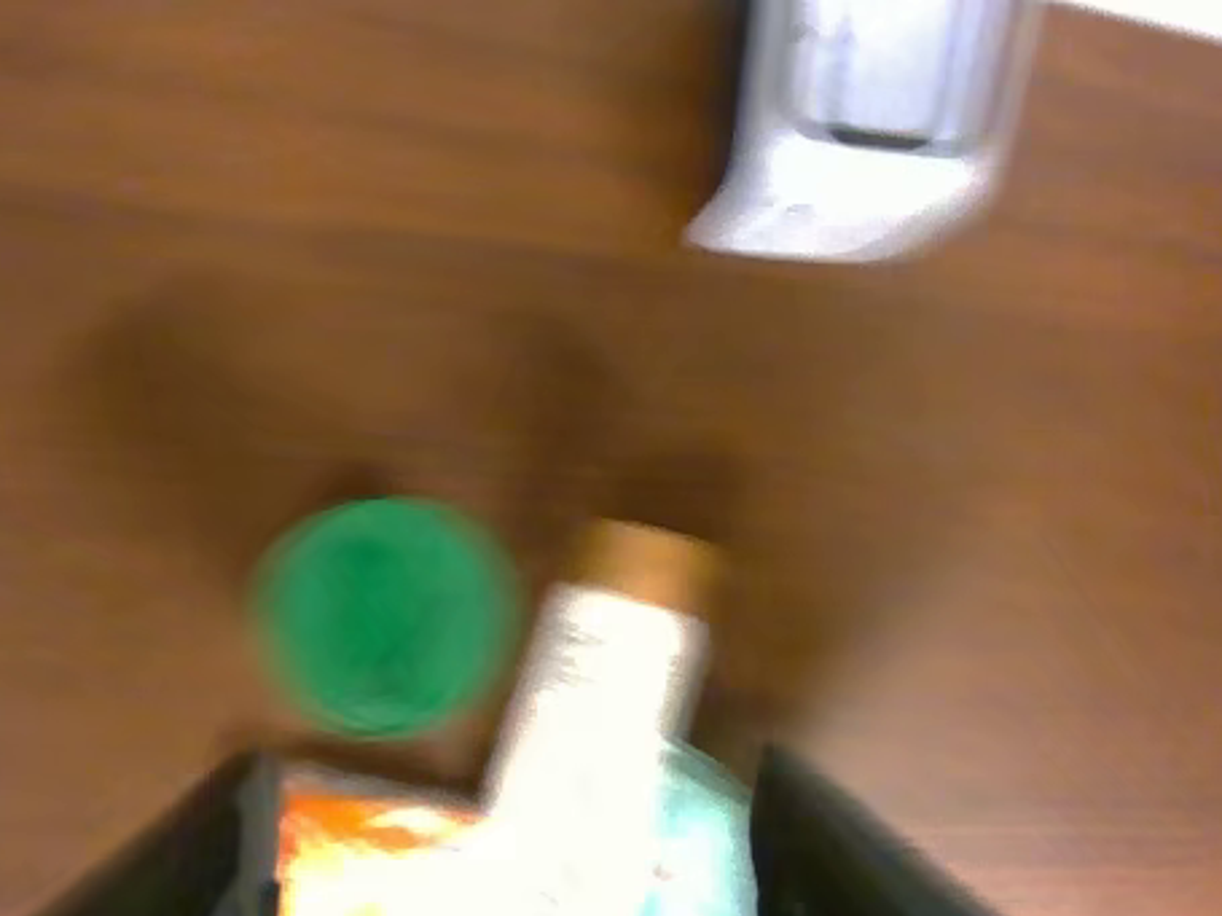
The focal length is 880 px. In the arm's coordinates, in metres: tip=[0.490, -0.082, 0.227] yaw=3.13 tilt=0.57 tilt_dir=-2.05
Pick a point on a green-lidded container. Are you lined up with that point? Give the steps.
Green-lidded container: pixel (388, 586)
Where the gripper would land: (361, 630)
Error right in the image ≈ 0.007 m
Error up in the image ≈ 0.012 m
Image right, in the arm's axes = (cos(yaw), sin(yaw)) = (cos(3.13), sin(3.13)) = (-1.000, 0.012)
Image up, in the arm's axes = (-sin(yaw), cos(yaw)) = (-0.012, -1.000)
Move = error right × image right + error up × image up = 0.007 × (-1.000, 0.012) + 0.012 × (-0.012, -1.000) = (-0.007, -0.012) m
Target = tip + move = (0.490, -0.082) + (-0.007, -0.012) = (0.483, -0.094) m
Distance to move = √((-0.007)² + (-0.012)²) = 0.014 m
Lined up (within 0.02 m)? 0.014 < 0.02, so yes
